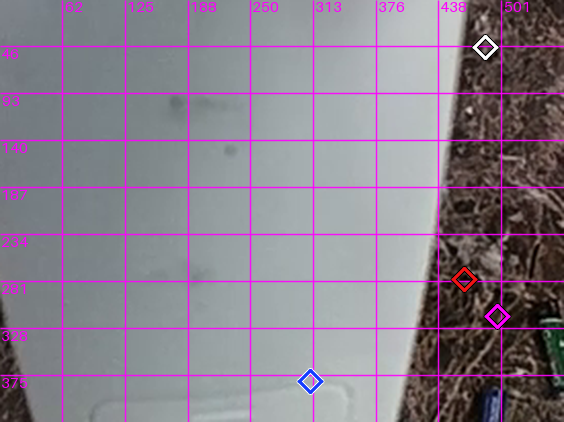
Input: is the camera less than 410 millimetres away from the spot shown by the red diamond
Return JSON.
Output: {"estimate": true}
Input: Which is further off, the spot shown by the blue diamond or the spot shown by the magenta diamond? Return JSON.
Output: {"estimate": "spot shown by the magenta diamond"}
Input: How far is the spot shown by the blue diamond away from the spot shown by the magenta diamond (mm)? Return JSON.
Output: {"estimate_mm": 247}
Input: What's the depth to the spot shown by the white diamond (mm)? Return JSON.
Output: {"estimate_mm": 350}
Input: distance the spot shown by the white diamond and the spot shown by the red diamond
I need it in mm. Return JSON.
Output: {"estimate_mm": 126}
